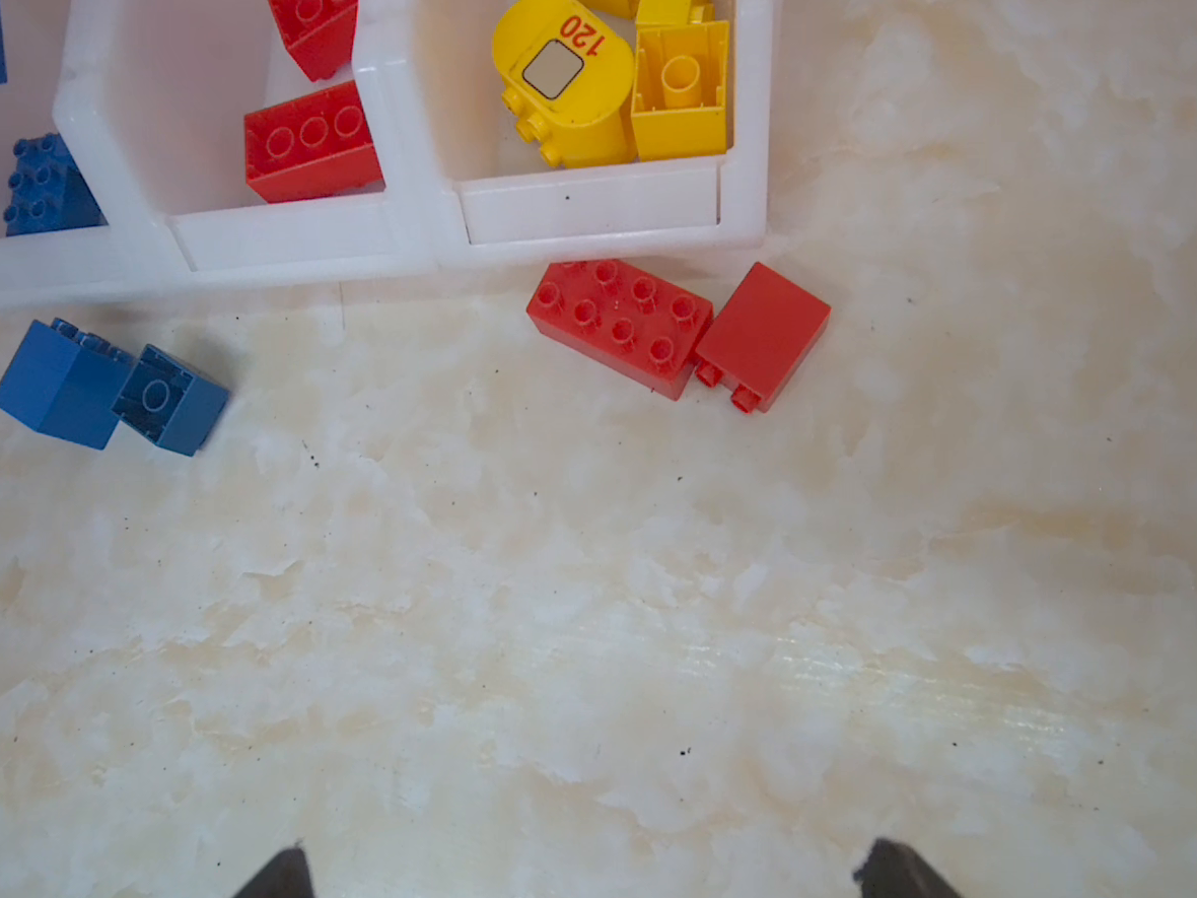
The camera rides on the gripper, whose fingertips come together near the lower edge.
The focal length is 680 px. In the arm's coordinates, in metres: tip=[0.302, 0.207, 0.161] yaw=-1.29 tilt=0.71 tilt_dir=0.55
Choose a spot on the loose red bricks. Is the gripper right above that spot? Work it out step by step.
Loose red bricks: at (622, 328)
Spot straight below the gripper: (679, 764)
Offset right in the image ~ -0.015 m
Offset up in the image ~ 0.144 m
Image right, in the arm's axes = (cos(yaw), sin(yaw)) = (cos(-1.29), sin(-1.29)) = (0.277, -0.961)
Image up, in the arm's axes = (-sin(yaw), cos(yaw)) = (0.961, 0.277)
Move = offset right * image right + offset up * image up = -0.015 * (0.277, -0.961) + 0.144 * (0.961, 0.277) = (0.134, 0.054) m
New position = tip + move = (0.302, 0.207) + (0.134, 0.054) = (0.436, 0.261) m
Length of the move = sqrt(0.134**2 + 0.054**2) = 0.144 m
Lined up (within 0.02 m)? 0.144 >= 0.02, so no
